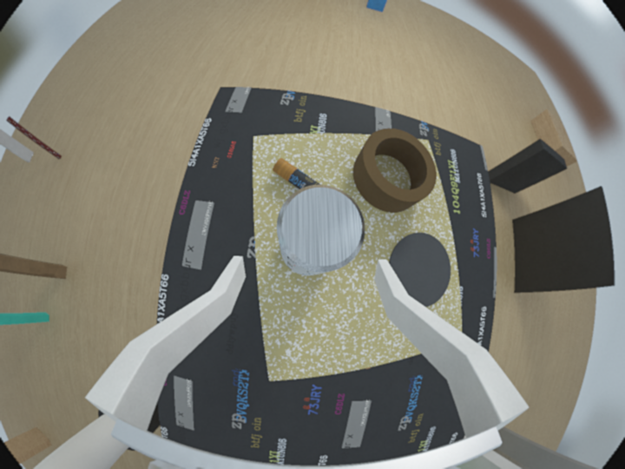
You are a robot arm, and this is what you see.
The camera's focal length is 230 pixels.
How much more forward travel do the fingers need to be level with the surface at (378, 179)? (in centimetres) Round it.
~17 cm.
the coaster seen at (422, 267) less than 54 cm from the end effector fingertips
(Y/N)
Y.
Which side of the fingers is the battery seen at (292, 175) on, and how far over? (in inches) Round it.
Left by 1 in.
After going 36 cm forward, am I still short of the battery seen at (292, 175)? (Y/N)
N.
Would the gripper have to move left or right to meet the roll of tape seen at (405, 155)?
Right.
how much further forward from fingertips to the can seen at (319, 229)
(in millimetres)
~57 mm.
